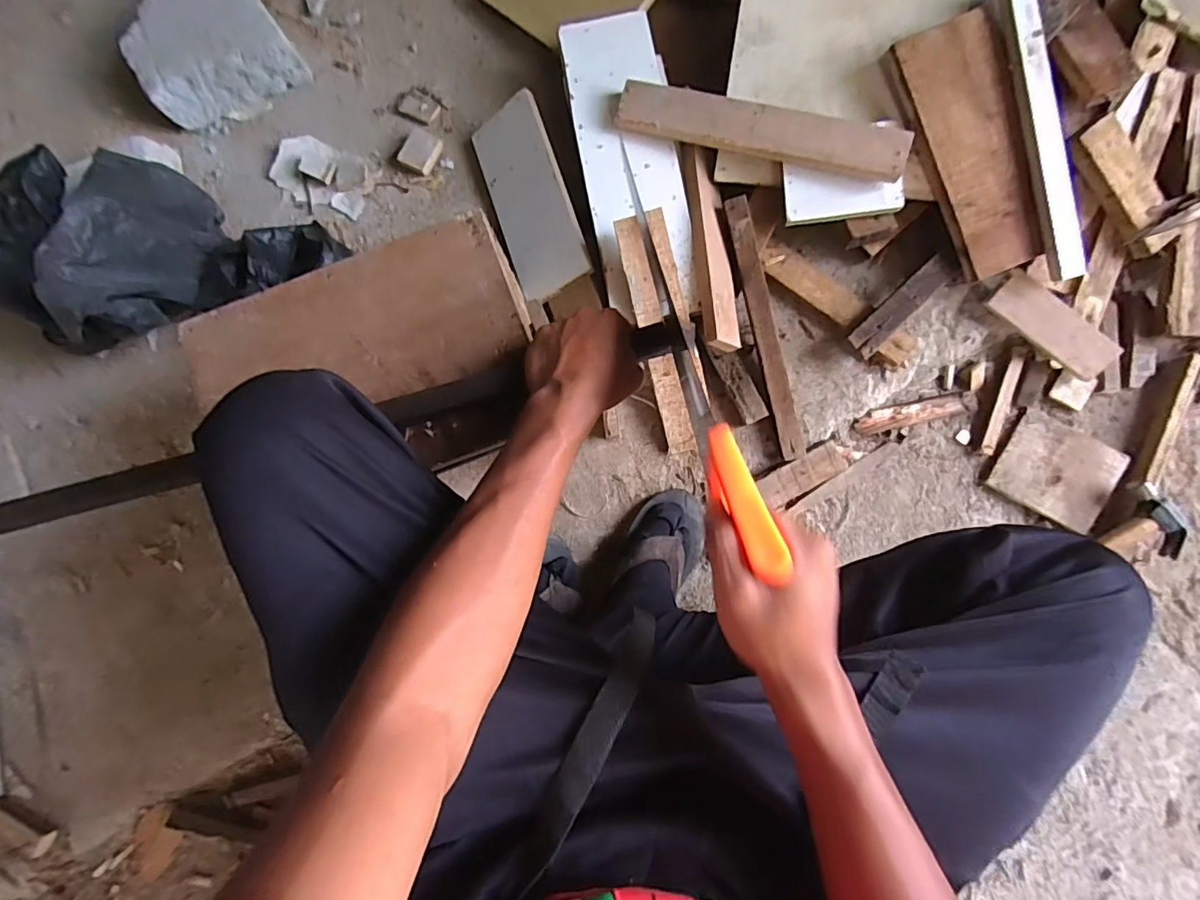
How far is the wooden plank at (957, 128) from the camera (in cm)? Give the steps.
Endpoints: (935, 26), (1016, 268)
Real size ≈ 29.9 cm
Size in the image = √((1016 - 935)² + (268 - 26)²) = 255 px
Focal length ≈ 530 px
Distance = focal length · real size / size in the image = 530 · 29.9 / 255 = 62.1 cm
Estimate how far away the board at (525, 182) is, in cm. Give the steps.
Endpoints: (498, 110), (561, 289)
Real size ≈ 24.8 cm
Size in the image = √((561 - 498)² + (289 - 110)²) = 190 px
Distance = focal length · real size / size in the image = 530 · 24.8 / 190 = 69.2 cm
